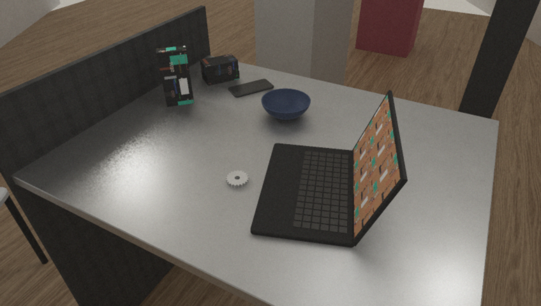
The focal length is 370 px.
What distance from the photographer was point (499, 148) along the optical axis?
244.8 cm

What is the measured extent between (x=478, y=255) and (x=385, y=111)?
34.7 centimetres

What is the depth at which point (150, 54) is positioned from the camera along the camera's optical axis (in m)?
1.232

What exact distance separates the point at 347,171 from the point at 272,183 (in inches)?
7.43

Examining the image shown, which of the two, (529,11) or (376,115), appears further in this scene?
(529,11)

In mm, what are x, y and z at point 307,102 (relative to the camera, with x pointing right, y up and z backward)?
(114, 155, -1139)

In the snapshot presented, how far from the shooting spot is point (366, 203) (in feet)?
2.440

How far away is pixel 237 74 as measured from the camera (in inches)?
52.40

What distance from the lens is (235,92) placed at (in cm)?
124.6

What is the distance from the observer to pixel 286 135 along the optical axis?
106.1cm

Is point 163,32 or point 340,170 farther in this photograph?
point 163,32

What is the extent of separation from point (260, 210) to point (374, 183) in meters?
0.248

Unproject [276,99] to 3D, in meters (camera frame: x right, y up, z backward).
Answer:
(0.019, 0.171, -1.183)

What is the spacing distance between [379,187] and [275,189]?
25.5 centimetres

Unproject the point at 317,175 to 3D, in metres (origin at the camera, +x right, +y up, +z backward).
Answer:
(0.114, -0.055, -0.904)

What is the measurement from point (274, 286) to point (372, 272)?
0.611 ft

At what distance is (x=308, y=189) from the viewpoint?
864 mm

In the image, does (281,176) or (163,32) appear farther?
(163,32)

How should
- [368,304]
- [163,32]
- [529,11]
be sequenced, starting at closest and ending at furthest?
[368,304] → [163,32] → [529,11]

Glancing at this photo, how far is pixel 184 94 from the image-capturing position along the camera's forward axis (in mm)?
1179

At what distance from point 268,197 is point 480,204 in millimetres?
479

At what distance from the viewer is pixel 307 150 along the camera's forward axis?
0.986 metres

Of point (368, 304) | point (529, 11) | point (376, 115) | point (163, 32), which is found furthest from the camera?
point (529, 11)
